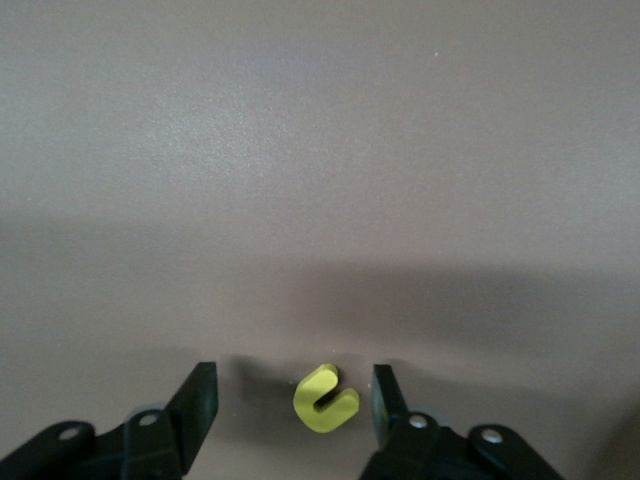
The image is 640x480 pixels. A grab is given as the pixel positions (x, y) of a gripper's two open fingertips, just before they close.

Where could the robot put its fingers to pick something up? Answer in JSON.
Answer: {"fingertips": [[283, 427], [365, 364]]}

